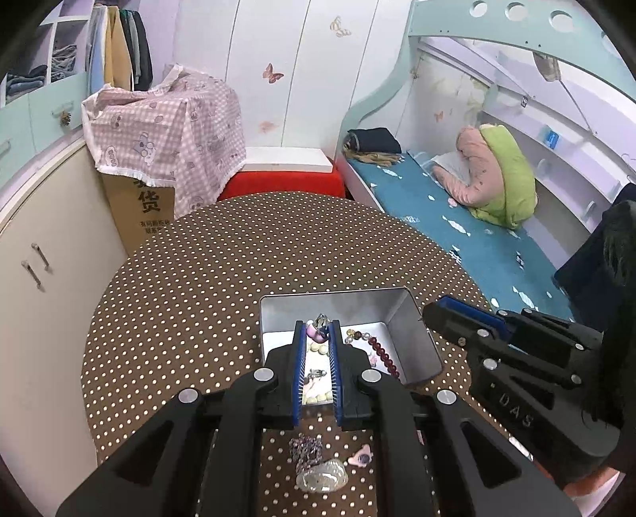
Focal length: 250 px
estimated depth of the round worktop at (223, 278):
11.4 in
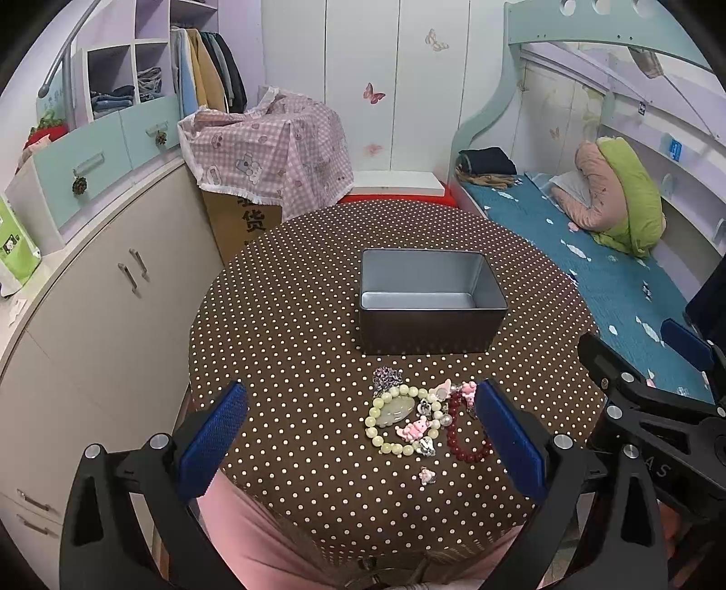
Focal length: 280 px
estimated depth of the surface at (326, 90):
49.7 in
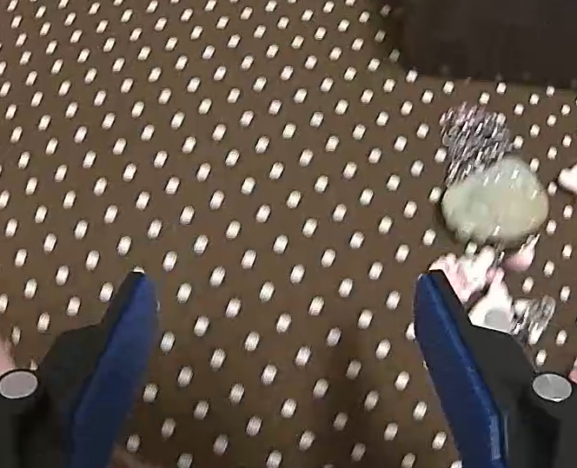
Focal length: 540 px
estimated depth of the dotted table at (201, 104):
7.9 in
